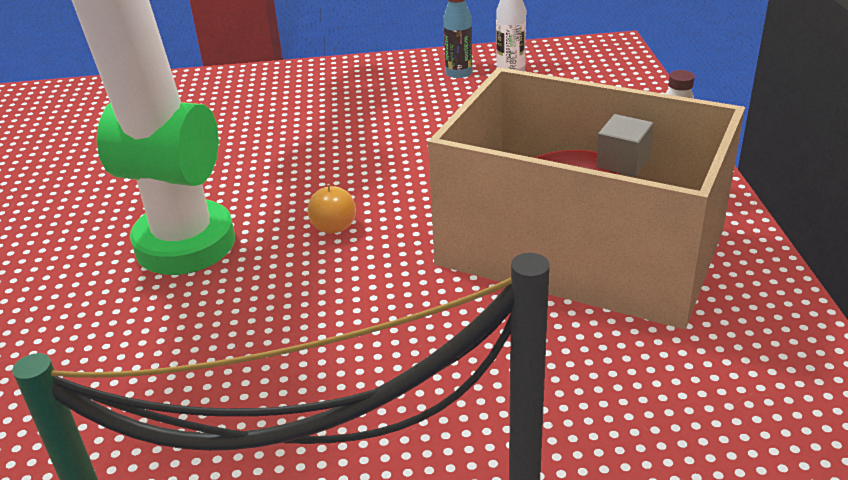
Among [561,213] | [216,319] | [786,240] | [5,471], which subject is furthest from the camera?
[786,240]

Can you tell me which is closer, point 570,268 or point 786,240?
point 570,268

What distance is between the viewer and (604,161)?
102.8 cm

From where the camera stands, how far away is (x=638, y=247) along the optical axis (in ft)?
3.056

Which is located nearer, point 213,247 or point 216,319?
point 216,319

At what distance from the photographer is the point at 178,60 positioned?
135.50 inches

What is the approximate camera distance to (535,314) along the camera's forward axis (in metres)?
0.577

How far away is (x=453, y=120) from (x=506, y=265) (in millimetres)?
176

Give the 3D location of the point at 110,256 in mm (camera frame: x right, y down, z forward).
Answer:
(-394, 21, 1124)

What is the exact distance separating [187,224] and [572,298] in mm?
464

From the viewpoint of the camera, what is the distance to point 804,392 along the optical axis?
0.881 metres

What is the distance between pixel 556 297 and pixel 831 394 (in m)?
0.298

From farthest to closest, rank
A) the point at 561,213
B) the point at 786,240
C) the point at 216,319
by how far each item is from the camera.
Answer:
the point at 786,240
the point at 216,319
the point at 561,213

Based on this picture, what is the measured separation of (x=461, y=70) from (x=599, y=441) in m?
0.798

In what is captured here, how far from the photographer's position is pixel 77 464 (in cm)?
67.0

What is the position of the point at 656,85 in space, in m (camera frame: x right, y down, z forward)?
(0.372, -0.247, 1.432)

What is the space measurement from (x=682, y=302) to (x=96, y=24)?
2.190 feet

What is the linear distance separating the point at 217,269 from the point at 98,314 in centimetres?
14.6

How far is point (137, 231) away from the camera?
3.621 ft

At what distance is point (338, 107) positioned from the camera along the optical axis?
142.3 cm

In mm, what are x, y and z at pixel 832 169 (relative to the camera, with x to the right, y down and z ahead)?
(658, -114, 1442)

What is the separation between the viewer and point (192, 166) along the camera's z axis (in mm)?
1022
